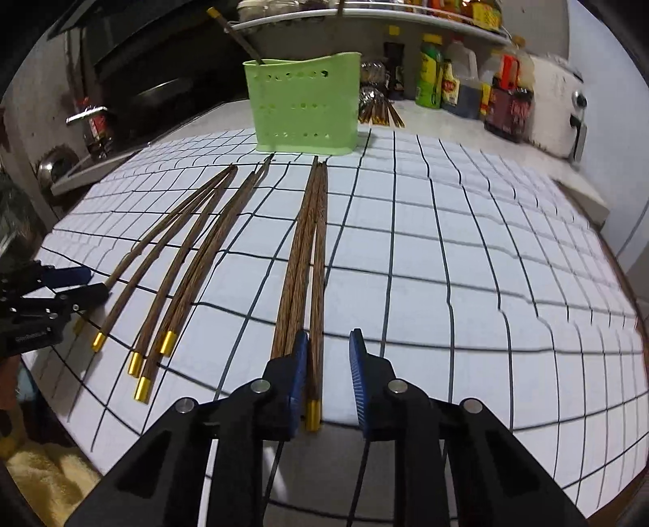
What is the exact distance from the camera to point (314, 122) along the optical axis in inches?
10.45

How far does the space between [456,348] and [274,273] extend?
12.3 centimetres

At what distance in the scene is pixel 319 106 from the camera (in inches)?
9.75

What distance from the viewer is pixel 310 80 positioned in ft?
0.727

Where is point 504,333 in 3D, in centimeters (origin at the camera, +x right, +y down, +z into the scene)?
(11.0, 3.6, 12.5)

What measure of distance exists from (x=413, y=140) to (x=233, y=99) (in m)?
0.760

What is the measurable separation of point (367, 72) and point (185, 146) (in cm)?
53.3

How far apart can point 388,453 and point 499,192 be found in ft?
0.968

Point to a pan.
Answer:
(155, 93)

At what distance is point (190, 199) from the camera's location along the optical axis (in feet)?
0.771

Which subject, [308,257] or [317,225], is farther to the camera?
[317,225]

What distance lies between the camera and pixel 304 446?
9.8 centimetres

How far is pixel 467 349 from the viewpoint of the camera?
12.2cm

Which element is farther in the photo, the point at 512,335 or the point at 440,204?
the point at 440,204

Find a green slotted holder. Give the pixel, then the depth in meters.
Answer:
(304, 110), 0.255 meters

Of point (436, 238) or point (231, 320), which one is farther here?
point (436, 238)

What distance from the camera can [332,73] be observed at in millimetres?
211

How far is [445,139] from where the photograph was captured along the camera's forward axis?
361 mm

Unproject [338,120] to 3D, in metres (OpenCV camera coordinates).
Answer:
(0.013, -0.189, 0.258)

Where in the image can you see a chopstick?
[238,37]
